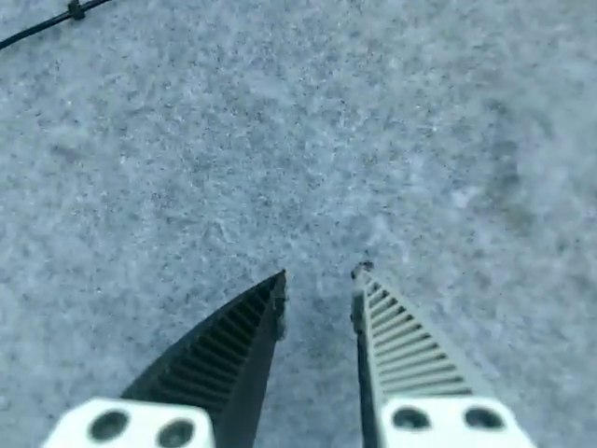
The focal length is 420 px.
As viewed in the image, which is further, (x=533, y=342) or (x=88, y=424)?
(x=533, y=342)

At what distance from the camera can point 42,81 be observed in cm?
15.6

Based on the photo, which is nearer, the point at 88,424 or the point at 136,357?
the point at 88,424

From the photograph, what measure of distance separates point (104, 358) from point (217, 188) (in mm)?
69

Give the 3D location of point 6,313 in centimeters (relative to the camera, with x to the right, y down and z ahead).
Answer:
(-10.3, 3.2, 14.9)

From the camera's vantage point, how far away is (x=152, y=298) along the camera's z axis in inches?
5.62

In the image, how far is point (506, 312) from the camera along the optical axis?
0.420 feet

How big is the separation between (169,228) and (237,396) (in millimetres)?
73

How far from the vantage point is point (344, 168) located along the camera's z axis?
0.455 feet

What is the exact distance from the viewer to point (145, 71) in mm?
151

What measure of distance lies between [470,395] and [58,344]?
0.132 meters

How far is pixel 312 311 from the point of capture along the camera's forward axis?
135mm

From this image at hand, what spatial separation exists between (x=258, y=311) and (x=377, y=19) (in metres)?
0.103

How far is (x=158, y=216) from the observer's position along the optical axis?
145 millimetres

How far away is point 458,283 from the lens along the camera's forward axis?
5.13 inches

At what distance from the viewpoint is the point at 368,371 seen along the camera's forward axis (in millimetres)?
90

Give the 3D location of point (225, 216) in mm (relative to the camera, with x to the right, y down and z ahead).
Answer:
(-25, -2, 142)

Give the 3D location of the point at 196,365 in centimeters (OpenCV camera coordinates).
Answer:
(-2.2, 3.1, 9.2)

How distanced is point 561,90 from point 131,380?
166 mm

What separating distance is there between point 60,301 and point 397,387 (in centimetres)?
12.0

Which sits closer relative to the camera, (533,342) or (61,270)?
(533,342)

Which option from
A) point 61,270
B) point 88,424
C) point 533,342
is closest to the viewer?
point 88,424

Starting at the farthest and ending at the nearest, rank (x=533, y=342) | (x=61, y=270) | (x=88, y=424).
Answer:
(x=61, y=270) → (x=533, y=342) → (x=88, y=424)
